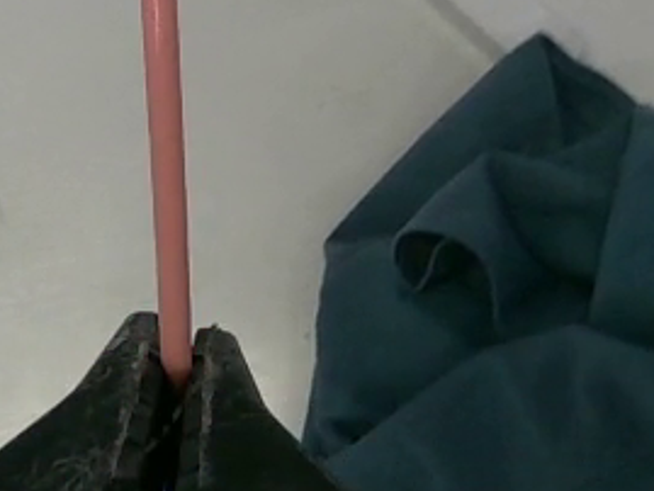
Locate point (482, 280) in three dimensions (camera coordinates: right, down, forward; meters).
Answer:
(0.062, 0.014, 0.398)

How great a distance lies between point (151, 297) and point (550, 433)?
0.633 ft

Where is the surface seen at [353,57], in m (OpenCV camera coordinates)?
(0.012, -0.091, 0.467)

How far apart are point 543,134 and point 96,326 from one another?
0.722 ft

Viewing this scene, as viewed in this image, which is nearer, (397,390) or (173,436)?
(173,436)

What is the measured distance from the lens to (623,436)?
0.325m

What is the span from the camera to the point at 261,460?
0.090m

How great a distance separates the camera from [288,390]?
43.1 cm

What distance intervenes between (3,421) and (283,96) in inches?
8.03

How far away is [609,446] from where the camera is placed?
0.330 meters

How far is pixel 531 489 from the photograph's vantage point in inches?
13.81

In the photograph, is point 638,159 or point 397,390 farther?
point 397,390

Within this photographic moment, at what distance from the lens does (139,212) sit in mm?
452

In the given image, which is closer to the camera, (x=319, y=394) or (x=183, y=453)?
(x=183, y=453)

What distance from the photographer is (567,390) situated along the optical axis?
34.9 cm

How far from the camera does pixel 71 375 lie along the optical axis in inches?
17.24

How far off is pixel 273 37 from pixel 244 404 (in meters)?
0.382

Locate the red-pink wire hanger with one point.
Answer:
(154, 10)
